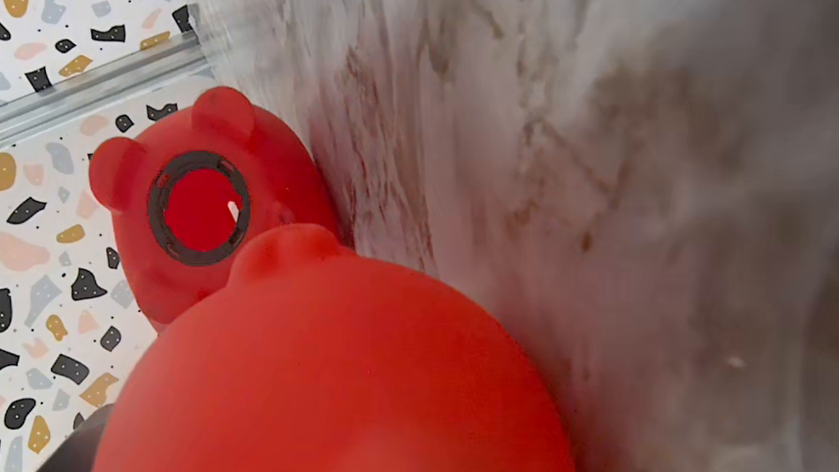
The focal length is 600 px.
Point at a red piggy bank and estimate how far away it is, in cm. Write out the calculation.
Location: (215, 177)
Edge pixels: (116, 243), (304, 147)
Apparent span = √((304 − 116)² + (243 − 147)²) = 211 px
Actual span ≈ 9.0 cm
Depth = focal length × actual span ÷ apparent span = 600 × 9.0 ÷ 211 = 25.6 cm
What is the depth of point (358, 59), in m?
0.165
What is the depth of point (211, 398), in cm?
9.7
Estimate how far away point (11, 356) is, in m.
0.732
